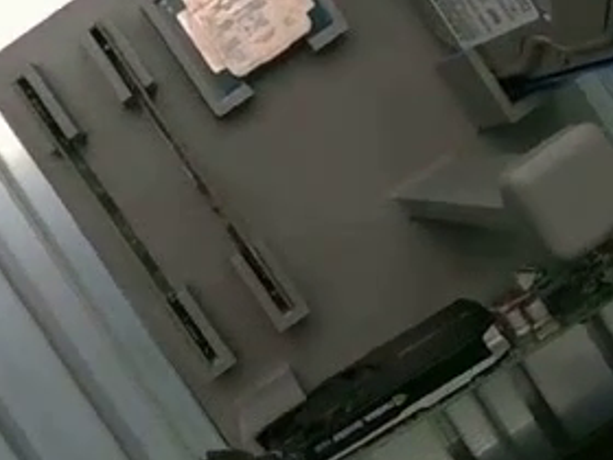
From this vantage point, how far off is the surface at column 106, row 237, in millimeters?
357
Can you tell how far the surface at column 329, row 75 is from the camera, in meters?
0.362
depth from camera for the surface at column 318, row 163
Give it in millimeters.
364
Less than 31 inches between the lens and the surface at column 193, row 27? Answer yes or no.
yes
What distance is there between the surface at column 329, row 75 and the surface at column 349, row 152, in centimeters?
3.3
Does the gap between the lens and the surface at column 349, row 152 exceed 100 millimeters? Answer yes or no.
yes
